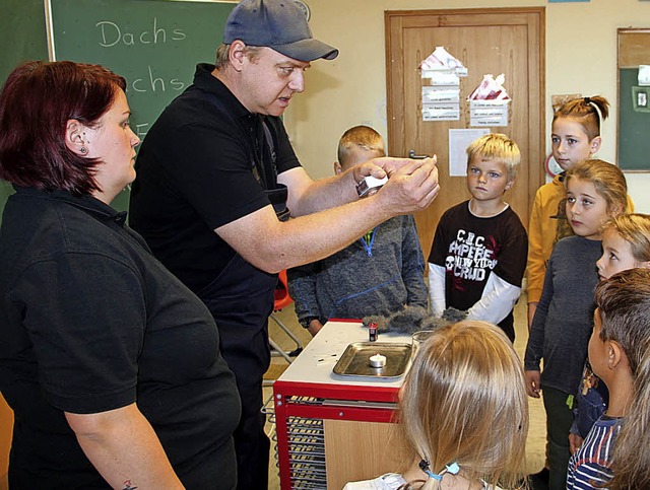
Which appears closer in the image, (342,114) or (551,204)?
(551,204)

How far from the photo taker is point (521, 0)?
505 cm

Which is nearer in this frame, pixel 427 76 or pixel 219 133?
pixel 219 133

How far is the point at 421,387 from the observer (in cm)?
120

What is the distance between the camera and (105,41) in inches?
119

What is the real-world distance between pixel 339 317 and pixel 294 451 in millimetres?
753

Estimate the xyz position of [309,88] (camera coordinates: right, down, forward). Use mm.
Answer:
(-128, -1276, 5344)

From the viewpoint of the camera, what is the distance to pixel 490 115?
5223 millimetres

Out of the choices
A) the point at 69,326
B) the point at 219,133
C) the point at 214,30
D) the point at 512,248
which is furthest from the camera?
the point at 214,30

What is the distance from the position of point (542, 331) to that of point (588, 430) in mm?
500

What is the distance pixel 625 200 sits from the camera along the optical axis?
219cm

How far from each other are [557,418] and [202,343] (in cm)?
139

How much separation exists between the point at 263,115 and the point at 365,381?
29.9 inches

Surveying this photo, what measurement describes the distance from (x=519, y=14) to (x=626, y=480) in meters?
4.63

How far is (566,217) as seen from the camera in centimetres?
235

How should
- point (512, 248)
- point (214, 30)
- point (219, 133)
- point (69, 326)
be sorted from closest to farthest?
point (69, 326), point (219, 133), point (512, 248), point (214, 30)

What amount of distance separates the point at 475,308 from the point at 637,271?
3.25 feet

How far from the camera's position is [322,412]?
1.63m

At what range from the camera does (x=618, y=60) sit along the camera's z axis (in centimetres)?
502

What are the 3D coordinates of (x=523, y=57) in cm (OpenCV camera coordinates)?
(156, -147, 514)

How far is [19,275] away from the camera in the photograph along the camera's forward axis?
99 cm

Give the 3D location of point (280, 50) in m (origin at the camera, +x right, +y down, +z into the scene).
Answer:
(-0.11, -0.47, 1.57)

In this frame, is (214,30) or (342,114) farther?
(342,114)
